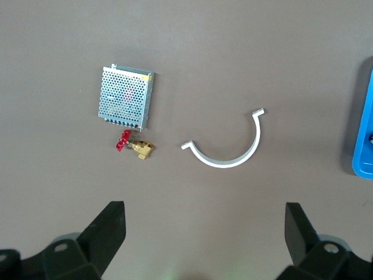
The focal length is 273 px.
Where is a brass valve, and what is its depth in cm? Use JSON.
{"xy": [134, 147], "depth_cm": 61.2}
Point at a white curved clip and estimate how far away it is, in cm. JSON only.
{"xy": [222, 164], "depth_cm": 60.9}
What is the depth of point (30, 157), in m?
0.656
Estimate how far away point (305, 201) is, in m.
0.634
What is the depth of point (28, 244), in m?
0.703
